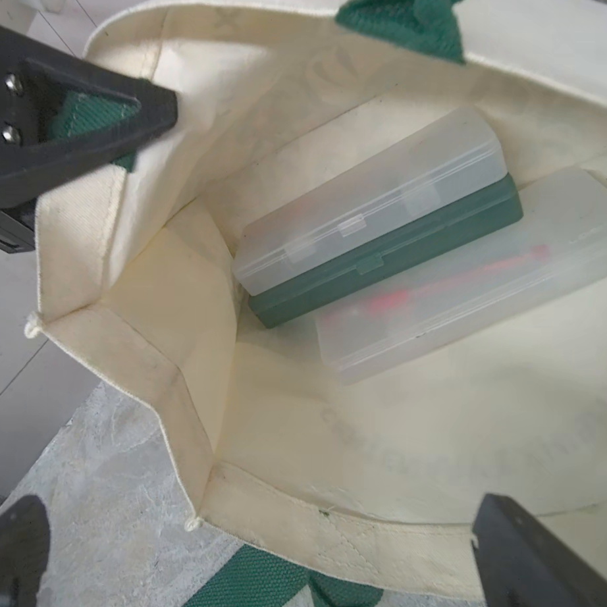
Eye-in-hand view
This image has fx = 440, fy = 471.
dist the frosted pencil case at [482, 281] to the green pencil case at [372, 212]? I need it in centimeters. 8.0
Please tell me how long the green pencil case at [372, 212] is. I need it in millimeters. 191
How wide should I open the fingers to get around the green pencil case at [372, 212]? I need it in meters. 0.077
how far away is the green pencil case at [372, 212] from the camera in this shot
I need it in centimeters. 29.4
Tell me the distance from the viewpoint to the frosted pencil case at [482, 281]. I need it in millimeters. 281
